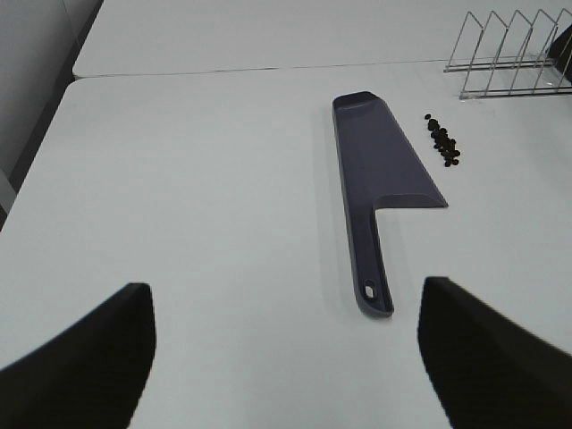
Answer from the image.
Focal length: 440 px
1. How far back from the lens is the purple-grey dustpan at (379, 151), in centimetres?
56.6 centimetres
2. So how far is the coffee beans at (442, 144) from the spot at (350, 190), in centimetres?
15.2 centimetres
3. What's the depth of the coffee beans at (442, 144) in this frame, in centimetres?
57.4 centimetres
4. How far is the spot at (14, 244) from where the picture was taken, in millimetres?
460 millimetres
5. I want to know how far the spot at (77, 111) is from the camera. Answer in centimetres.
62.4 centimetres
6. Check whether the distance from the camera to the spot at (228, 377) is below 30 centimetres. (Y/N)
N
